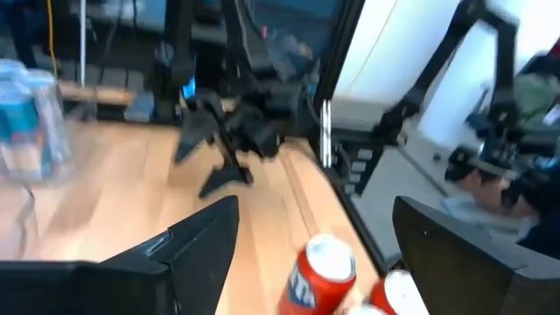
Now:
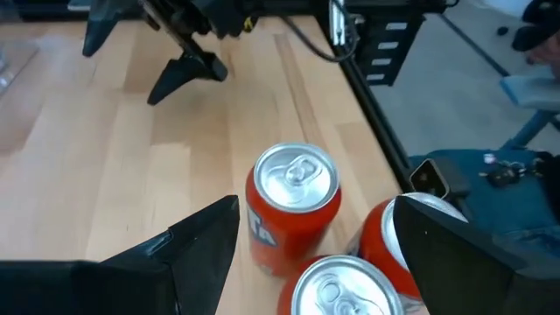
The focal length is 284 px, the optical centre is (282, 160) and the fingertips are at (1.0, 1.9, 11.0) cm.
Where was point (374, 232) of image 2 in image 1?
[379, 296]
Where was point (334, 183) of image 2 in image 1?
[353, 265]
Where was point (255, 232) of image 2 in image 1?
[298, 295]
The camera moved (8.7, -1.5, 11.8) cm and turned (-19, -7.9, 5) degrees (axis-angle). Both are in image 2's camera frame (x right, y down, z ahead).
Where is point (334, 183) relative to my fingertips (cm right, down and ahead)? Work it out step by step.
Match in image 1: (353, 265)
Lens distortion: small
Without the rotation = (353, 265) rotated by (19, 7.9, -5) degrees = (396, 161)
Shift in x = 396 - 334 = 62 px
Pixels from centre = 396 - 282 = 114 px
Depth = (focal length * move right - pixels from centre * move ahead) / shift = (284 * 8.7 - 114 * 11.8) / 62 = (2470.8 - 1345.2) / 62 = 1125.6 / 62 = 18.2 cm
Right of the camera = (x - centre x) * depth / focal length = (334 - 282) * 18.2 / 284 = 3.3 cm
Down from the camera = (y - centre y) * depth / focal length = (183 - 160) * 18.2 / 284 = 1.5 cm
From the fingertips = (right, down, depth) - fingertips = (3.3, 1.5, 18.2) - (1.0, 1.9, 11.0) = (2.3, -0.4, 7.2) cm
Between the fingers? no
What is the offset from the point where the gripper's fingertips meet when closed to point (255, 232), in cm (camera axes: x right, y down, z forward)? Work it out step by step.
Match in image 1: (298, 295)
Lens distortion: small
Without the rotation = (298, 295) rotated by (19, 7.9, -5) degrees = (342, 190)
Shift in x = 342 - 255 = 87 px
Pixels from centre = 342 - 282 = 60 px
Depth = (focal length * move right - pixels from centre * move ahead) / shift = (284 * 8.7 - 60 * 11.8) / 87 = (2470.8 - 708) / 87 = 1762.8 / 87 = 20.3 cm
Right of the camera = (x - centre x) * depth / focal length = (255 - 282) * 20.3 / 284 = -1.9 cm
Down from the camera = (y - centre y) * depth / focal length = (232 - 160) * 20.3 / 284 = 5.1 cm
From the fingertips = (right, down, depth) - fingertips = (-1.9, 5.1, 20.3) - (1.0, 1.9, 11.0) = (-2.9, 3.2, 9.3) cm
Between the fingers? no
